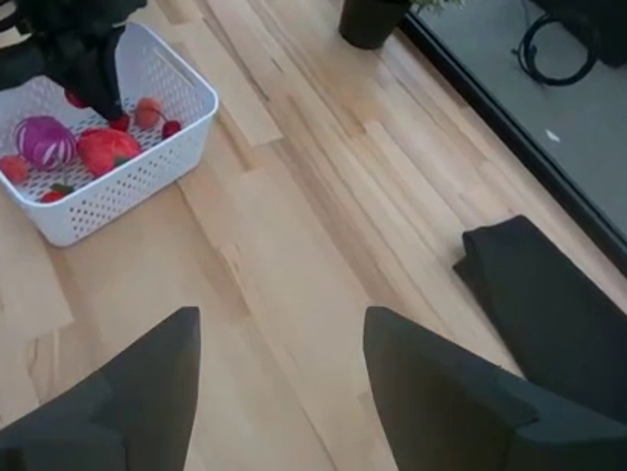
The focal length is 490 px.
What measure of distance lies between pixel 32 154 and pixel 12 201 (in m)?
0.052

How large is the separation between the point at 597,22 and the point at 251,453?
98.74 inches

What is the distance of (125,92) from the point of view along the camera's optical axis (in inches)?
20.05

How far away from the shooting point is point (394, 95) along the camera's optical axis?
2.064 ft

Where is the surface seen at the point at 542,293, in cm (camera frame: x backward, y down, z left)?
(-51.7, 5.7, -22.1)

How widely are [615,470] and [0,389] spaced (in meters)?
0.415

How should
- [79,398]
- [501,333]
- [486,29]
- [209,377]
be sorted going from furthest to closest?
[486,29] > [501,333] > [209,377] > [79,398]

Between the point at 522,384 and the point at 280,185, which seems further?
the point at 280,185

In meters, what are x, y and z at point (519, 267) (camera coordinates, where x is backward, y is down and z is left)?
(-0.522, 0.032, -0.202)

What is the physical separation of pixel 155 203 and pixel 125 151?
6.0 cm

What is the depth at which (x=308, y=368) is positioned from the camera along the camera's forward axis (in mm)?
429

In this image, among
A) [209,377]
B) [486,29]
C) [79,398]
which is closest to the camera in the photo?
[79,398]

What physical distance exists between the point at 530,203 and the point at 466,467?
1.881 ft

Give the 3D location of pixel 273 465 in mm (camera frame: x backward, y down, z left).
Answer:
(-383, 179, 32)

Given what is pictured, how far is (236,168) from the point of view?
0.511 m

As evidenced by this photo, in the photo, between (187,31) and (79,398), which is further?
(187,31)

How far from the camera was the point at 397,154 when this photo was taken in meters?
0.581

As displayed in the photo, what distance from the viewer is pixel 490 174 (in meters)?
0.604

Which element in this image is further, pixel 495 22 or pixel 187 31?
pixel 495 22

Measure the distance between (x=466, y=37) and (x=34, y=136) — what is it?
2125 millimetres

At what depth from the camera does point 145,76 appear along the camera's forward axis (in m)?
0.489

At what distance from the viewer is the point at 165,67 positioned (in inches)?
18.11

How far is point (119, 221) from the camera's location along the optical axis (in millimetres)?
445
